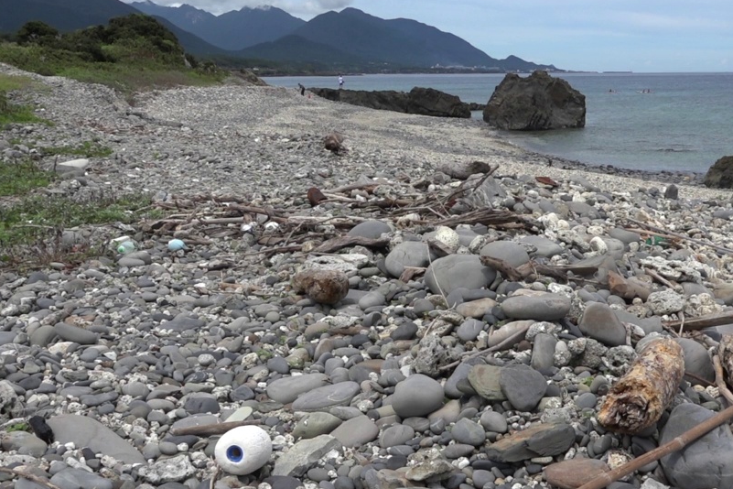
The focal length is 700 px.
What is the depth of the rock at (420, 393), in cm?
385.7
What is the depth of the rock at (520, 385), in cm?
376.4
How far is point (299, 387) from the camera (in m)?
4.250
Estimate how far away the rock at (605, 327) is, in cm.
424.6
